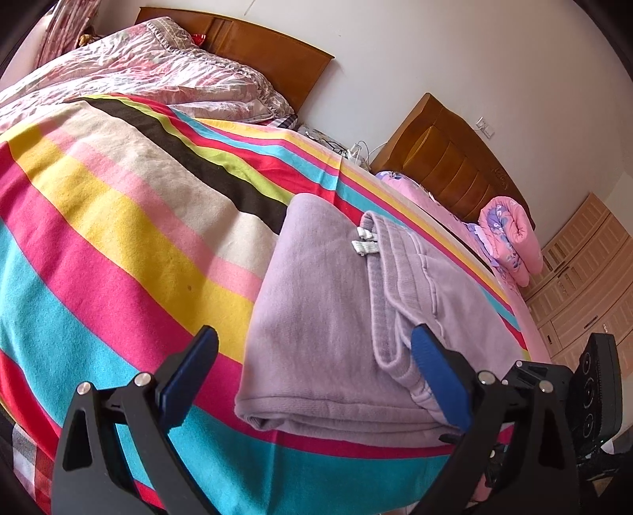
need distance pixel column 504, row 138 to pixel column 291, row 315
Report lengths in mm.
Just about 2139mm.
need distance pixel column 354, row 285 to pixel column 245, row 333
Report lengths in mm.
Just about 93mm.
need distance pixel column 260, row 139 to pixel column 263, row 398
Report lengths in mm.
Just about 429mm.
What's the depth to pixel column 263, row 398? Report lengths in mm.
Pixel column 263, row 398 sits about 103mm away.
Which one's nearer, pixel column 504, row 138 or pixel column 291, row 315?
Pixel column 291, row 315 sits closer.
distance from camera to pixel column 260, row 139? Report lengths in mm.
Its depth is about 406mm.
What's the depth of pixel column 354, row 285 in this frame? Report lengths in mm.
About 194mm from the camera.
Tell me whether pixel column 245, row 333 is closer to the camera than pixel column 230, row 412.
No.
